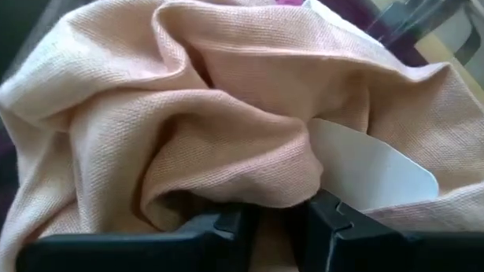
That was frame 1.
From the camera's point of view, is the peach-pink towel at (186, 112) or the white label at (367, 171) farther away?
the white label
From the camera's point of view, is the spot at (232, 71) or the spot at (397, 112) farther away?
the spot at (397, 112)
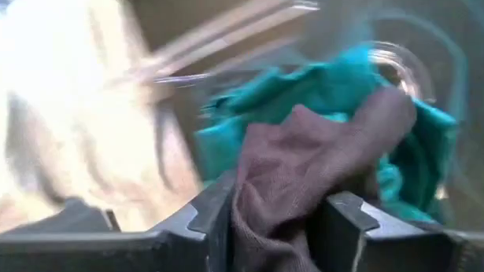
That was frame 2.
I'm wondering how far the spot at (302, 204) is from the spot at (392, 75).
approximately 12.7 centimeters
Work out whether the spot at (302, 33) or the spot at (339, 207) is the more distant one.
the spot at (302, 33)
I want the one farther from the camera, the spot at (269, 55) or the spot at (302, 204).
the spot at (269, 55)
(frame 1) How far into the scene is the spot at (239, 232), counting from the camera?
approximately 6.1 centimeters
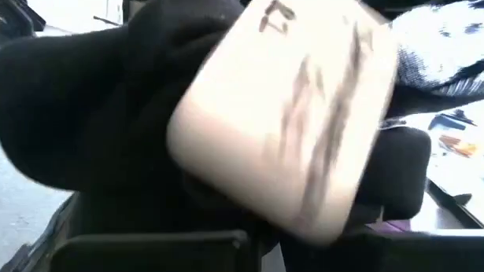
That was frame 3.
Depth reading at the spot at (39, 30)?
approximately 48.6 centimeters
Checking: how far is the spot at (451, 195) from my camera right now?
approximately 61.4 centimeters
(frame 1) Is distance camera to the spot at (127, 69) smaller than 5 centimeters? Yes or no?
no
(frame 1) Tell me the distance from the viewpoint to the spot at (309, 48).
approximately 7.8 centimeters
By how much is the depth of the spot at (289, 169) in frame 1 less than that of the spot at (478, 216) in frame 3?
49.7 centimeters
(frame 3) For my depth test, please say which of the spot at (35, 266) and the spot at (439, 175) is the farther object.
the spot at (439, 175)
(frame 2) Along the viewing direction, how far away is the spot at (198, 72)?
approximately 23.2 centimeters
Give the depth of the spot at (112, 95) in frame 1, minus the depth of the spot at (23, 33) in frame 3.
-40.1 centimeters
